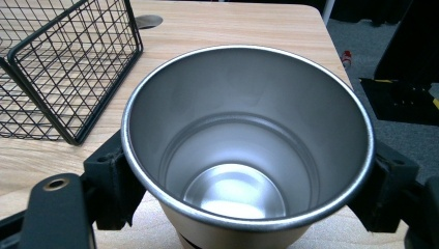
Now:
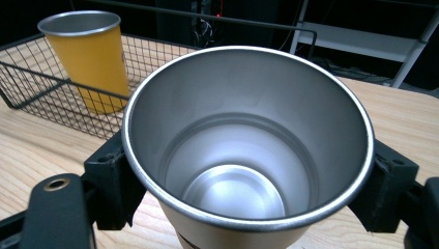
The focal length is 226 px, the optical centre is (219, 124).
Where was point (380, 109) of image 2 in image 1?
[248, 25]
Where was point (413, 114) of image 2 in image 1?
[283, 25]
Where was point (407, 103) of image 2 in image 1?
[280, 15]
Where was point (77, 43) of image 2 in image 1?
out of view
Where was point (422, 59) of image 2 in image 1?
out of view
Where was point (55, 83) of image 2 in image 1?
out of view
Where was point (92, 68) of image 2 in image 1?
out of view
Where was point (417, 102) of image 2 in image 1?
[291, 12]
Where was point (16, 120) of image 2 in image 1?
out of view
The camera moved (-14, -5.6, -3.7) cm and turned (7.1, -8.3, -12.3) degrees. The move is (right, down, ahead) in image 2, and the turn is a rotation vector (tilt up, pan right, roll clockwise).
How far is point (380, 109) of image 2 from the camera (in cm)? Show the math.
Same point in image 1: (248, 25)
Lens distortion: small
With the camera's turn undone = (248, 25) rotated by (-7.1, 8.3, 12.3) degrees = (298, 66)
Shift in x = 298 − 380 = -82 px
Pixels from centre = 298 − 219 = 79 px
Depth = (focal length × move right − pixels from centre × move ahead) / shift = (226 × (-14) − 79 × (-3.7)) / (-82) = (-3164 − (-292.3)) / (-82) = -2871.7 / (-82) = 35.0 cm
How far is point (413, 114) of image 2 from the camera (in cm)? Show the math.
Same point in image 1: (283, 25)
Lens distortion: small
With the camera's turn undone = (283, 25) rotated by (-7.1, 8.3, 12.3) degrees = (334, 71)
Shift in x = 334 − 413 = -79 px
Pixels from centre = 334 − 219 = 115 px
Depth = (focal length × move right − pixels from centre × move ahead) / shift = (226 × (-14) − 115 × (-3.7)) / (-79) = (-3164 − (-425.5)) / (-79) = -2738.5 / (-79) = 34.7 cm
